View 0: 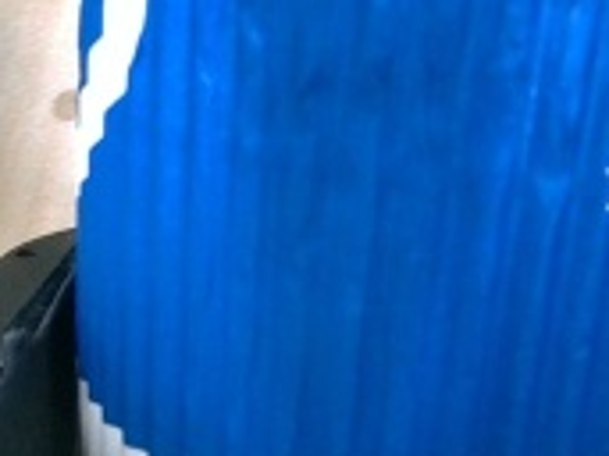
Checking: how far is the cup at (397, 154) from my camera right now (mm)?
47mm
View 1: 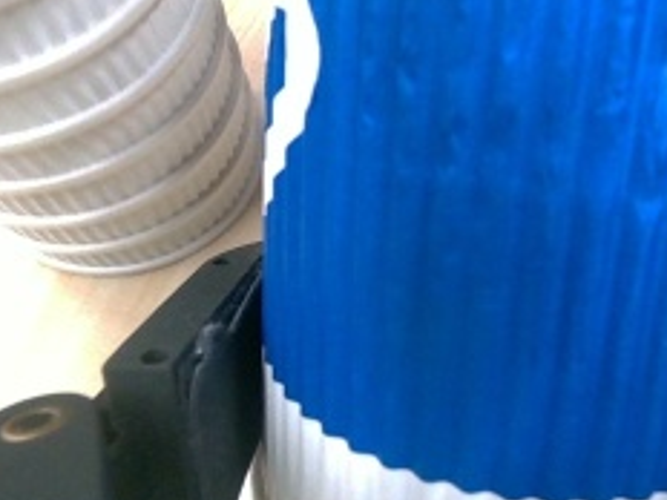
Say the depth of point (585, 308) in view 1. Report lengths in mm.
48mm
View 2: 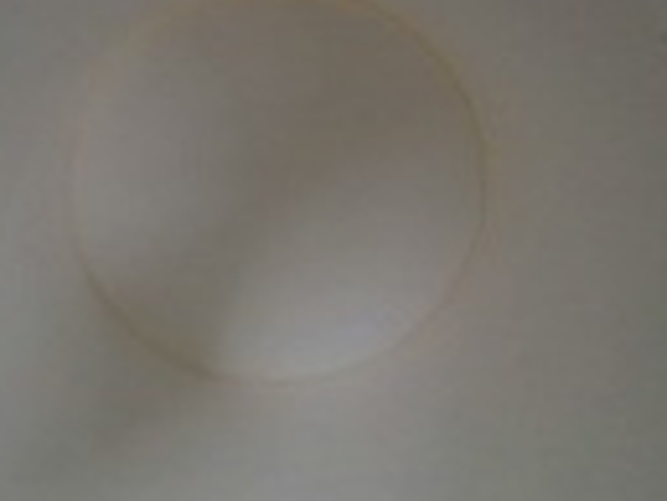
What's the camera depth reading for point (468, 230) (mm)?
128mm
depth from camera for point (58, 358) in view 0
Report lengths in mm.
79mm
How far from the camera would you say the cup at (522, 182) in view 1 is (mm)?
46mm
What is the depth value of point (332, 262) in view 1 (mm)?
55mm
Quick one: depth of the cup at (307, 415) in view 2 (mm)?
127mm
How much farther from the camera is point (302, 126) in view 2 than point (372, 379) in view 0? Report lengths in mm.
71mm
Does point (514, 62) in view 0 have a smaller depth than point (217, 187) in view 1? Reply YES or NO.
YES
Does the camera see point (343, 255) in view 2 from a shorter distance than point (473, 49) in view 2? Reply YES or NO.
NO
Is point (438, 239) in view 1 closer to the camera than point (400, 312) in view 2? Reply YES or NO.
YES
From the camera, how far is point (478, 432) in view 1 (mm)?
53mm
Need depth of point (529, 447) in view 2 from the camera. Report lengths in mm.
106mm
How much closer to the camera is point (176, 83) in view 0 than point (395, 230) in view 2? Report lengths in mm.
78mm
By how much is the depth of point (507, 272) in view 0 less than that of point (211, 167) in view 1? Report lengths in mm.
116mm
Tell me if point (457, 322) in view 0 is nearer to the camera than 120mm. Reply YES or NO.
YES
